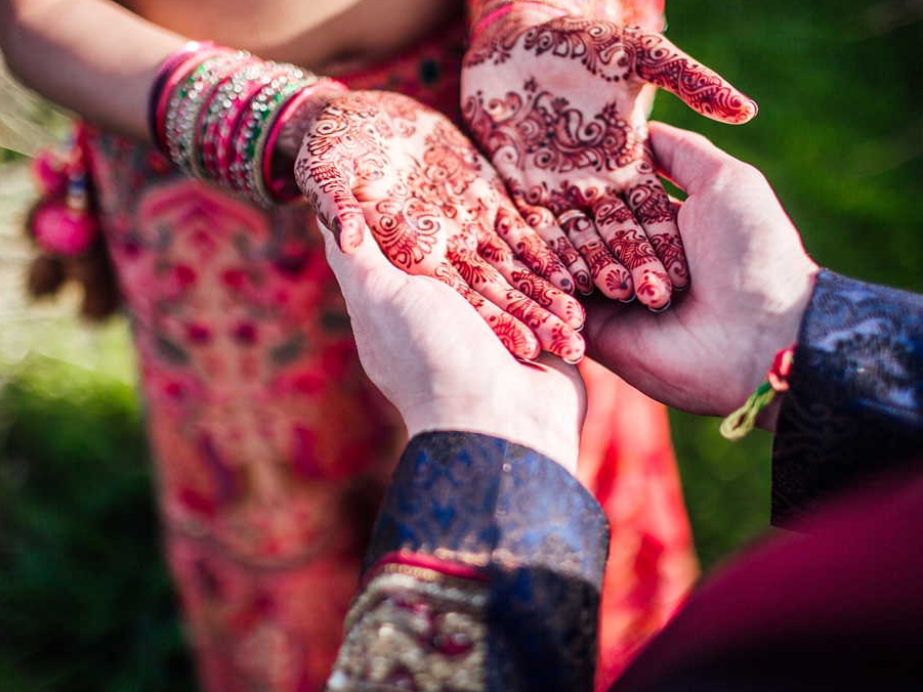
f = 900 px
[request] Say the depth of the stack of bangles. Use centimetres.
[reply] Approximately 41.9 centimeters.
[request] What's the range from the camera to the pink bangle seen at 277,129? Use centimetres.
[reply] 41.9 centimeters.
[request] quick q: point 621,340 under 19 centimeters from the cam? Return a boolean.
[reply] false
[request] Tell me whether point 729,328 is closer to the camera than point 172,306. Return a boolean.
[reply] true
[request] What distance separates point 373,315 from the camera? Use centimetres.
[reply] Maybe 37.1 centimeters.
